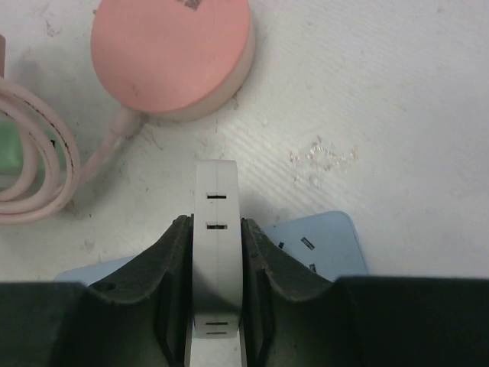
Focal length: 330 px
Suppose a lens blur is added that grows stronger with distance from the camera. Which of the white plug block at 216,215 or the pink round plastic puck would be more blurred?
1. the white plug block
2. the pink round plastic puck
2.
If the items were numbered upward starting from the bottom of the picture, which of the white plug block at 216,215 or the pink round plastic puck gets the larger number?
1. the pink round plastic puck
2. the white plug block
1.
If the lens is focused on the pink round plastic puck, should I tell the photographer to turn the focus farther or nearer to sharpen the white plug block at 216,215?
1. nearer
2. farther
1.
